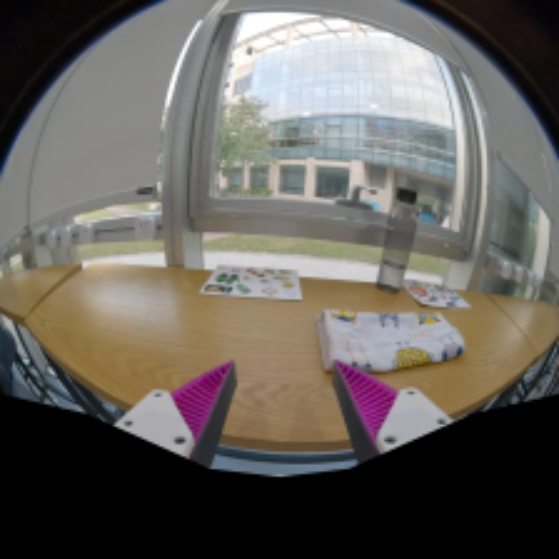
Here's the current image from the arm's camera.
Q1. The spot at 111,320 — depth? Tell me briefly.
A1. 0.313 meters or so.

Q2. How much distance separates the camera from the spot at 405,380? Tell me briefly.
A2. About 0.245 meters from the camera.

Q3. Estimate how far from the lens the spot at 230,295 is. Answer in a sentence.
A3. The depth is 0.435 meters.

